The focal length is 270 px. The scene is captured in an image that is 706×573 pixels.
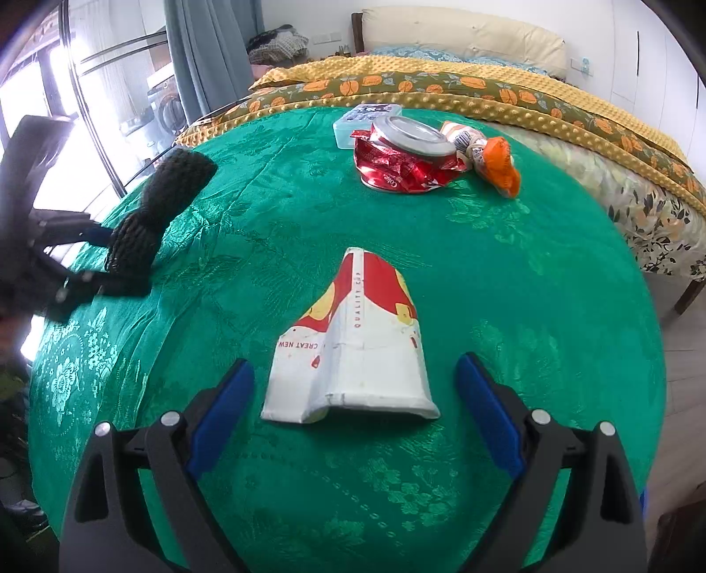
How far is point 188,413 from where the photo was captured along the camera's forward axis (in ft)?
0.229

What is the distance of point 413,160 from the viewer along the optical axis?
0.613 feet

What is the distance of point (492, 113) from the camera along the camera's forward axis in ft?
1.177

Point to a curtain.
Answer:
(199,49)

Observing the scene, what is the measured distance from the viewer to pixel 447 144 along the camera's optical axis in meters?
0.170

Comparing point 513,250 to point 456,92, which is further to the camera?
point 456,92

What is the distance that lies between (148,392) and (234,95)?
1.857 metres

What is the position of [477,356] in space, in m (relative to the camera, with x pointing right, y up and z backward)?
(0.052, -0.027, -0.102)

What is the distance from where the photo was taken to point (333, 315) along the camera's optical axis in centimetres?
11.1

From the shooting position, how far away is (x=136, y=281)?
0.138 m

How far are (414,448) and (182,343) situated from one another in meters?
0.132

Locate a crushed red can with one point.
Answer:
[406,154]

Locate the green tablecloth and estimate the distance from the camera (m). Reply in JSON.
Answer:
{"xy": [530, 265], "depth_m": 0.142}

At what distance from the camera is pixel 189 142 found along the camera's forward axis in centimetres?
49.9

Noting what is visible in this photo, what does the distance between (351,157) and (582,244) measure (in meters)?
0.227

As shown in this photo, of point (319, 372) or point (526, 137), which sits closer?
point (319, 372)

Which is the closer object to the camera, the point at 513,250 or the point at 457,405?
the point at 457,405

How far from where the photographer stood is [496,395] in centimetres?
7.7

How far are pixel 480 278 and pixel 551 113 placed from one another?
47.1 centimetres

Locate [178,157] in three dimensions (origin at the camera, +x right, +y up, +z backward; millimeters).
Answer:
(-115, 89, -138)
